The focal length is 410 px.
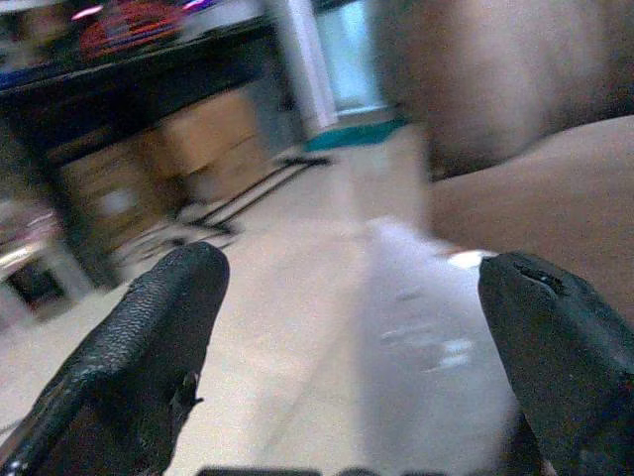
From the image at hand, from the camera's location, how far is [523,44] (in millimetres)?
615

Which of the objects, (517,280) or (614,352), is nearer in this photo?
(614,352)

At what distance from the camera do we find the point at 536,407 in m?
0.080

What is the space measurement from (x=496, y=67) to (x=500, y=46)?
35 mm

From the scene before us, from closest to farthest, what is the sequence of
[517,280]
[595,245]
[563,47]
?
[517,280] → [595,245] → [563,47]

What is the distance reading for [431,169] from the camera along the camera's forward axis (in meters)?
0.689

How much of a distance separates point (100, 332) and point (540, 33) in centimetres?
76.2

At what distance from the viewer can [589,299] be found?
71 millimetres

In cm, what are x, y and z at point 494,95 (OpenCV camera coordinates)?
(25.4, -21.0, 58.9)

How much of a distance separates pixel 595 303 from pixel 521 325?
0.016 meters

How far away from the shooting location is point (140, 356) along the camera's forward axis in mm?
60

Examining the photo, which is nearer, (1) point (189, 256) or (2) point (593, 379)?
(2) point (593, 379)

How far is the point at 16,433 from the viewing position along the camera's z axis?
0.052 m

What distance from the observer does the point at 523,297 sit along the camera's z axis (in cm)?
8.1

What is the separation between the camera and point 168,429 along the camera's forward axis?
0.069 metres

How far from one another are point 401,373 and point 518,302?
40.6 centimetres

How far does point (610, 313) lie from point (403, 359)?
1.346ft

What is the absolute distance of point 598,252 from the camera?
15.62 inches

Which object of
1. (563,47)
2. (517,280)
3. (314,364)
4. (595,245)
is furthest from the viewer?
(314,364)

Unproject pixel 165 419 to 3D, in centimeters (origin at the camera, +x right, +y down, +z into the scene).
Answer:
(-2.6, 3.1, 6.8)

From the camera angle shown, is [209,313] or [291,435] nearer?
[209,313]

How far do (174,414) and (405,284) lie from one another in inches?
16.38

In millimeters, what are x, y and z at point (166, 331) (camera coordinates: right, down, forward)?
(-26, 15, 66)
